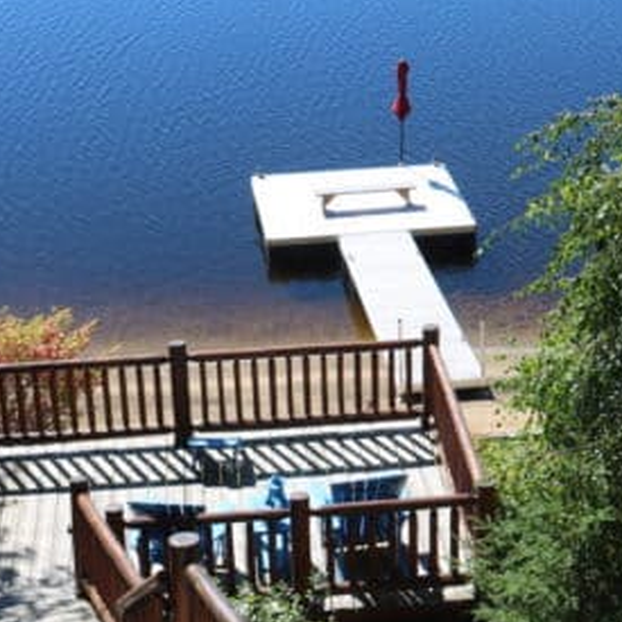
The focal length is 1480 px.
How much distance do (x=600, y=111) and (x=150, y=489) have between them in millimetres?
4835

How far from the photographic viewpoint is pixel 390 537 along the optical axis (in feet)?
32.3

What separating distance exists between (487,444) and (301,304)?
26.4ft

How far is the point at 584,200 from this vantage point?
8184mm

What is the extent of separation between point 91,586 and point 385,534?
1938 millimetres

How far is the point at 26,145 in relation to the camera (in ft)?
84.8

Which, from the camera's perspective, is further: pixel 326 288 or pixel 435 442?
pixel 326 288

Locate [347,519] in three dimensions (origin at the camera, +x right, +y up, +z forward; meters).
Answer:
(0.24, -1.36, 9.86)

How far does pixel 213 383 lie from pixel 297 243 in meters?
4.19

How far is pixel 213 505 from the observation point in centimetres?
1043

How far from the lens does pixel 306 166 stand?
24233mm

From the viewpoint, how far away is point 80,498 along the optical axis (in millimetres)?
9035

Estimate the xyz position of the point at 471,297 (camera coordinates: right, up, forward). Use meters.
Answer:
(2.18, 0.19, 20.13)

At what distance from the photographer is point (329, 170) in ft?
78.0

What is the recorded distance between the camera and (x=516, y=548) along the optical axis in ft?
28.8

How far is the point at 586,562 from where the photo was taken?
27.4 ft

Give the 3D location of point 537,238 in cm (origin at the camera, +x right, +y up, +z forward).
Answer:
(331, 106, 2168)

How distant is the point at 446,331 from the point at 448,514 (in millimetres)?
6944

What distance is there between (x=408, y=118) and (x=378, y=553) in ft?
53.9
